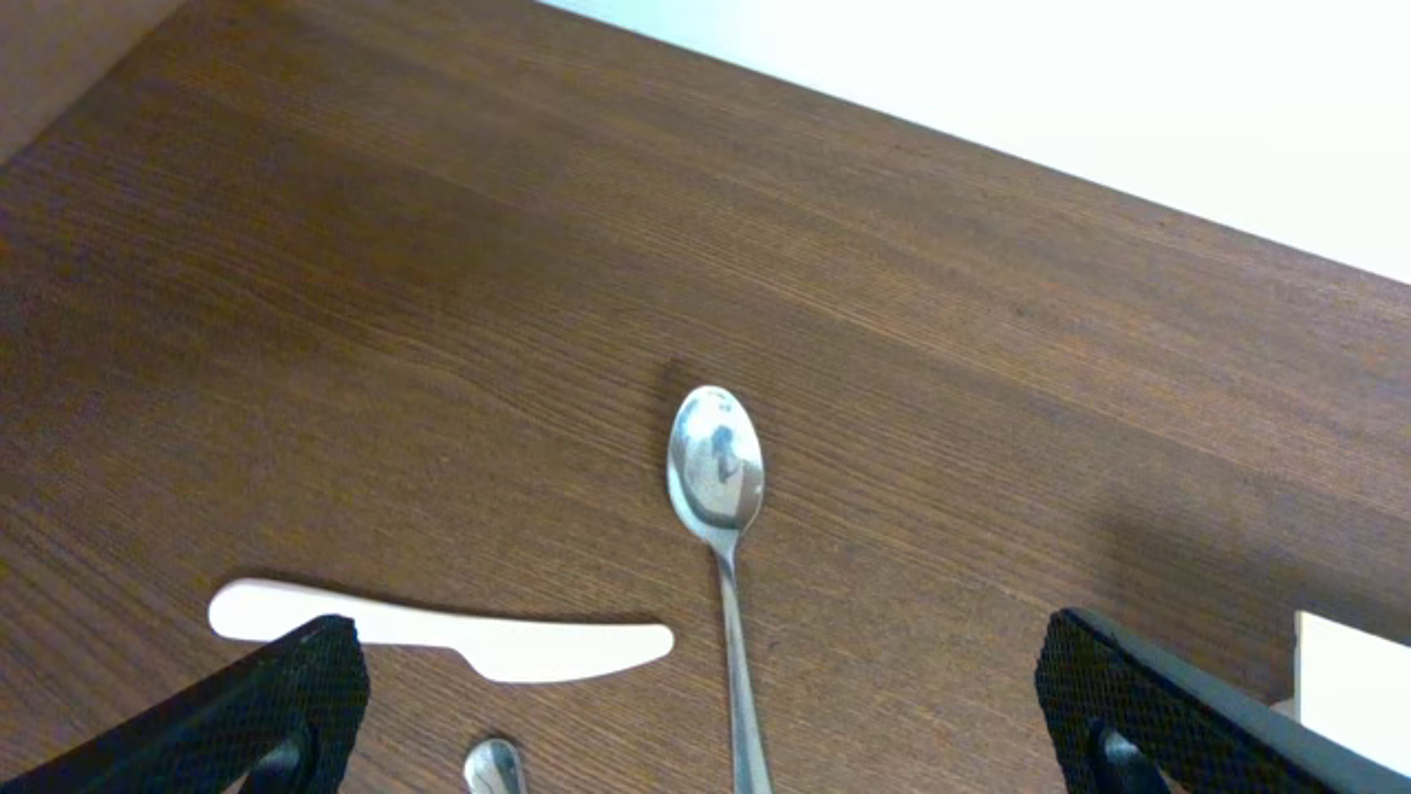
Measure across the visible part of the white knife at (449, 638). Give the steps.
Physical size ≈ 17.1 cm
Edge pixels: (208, 611), (648, 661)
Size in pixels = √((648 - 208)² + (661 - 611)²) = 443 px
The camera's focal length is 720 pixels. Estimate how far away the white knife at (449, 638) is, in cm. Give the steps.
Depth = focal length × physical size / size in pixels = 720 × 17.1 / 443 = 27.8 cm
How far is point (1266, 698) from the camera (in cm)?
28.5
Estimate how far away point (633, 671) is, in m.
0.277
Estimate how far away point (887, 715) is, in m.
0.275
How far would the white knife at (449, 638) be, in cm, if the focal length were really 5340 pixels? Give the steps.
Depth = focal length × physical size / size in pixels = 5340 × 17.1 / 443 = 206.1 cm
